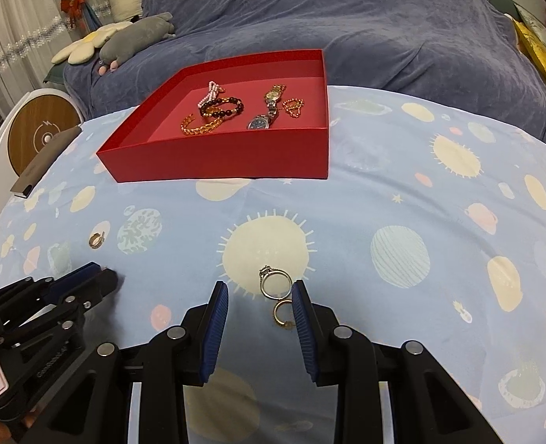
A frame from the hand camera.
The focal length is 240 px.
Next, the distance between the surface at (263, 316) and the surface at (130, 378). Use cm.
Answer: Straight line: 9.2 centimeters.
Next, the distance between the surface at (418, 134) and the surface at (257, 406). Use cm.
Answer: Straight line: 29.2 centimeters.
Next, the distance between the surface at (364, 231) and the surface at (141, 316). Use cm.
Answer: Straight line: 17.3 centimeters.
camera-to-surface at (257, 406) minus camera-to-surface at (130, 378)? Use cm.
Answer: 4.6 centimeters.
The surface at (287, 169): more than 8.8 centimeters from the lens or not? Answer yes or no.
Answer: yes
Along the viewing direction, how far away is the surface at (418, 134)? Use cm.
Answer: Looks like 22.7 centimeters.
